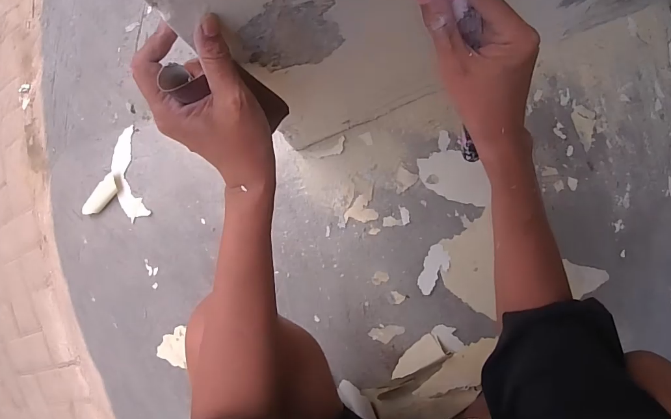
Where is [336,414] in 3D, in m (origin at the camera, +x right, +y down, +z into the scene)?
(0.001, 0.228, 0.403)

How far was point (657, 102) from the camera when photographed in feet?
1.800

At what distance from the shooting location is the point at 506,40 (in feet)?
0.684

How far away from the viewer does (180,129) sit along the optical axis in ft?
0.777

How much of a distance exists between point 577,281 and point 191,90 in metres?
0.634

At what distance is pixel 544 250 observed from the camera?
11.92 inches

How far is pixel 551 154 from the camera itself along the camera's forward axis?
23.17 inches

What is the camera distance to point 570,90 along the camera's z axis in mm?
580

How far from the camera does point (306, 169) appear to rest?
0.649m

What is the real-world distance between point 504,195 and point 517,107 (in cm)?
7.1

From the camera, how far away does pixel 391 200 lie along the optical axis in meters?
0.632

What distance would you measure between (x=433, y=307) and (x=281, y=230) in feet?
0.911

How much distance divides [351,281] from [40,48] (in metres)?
1.060

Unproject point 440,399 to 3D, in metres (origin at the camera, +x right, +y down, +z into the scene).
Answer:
(0.167, 0.310, 0.580)

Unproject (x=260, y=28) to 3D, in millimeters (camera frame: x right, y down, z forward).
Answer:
(-51, -122, 247)

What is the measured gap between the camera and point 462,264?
0.613m

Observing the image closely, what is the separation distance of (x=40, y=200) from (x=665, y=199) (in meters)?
1.373

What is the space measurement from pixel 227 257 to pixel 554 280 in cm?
27.7
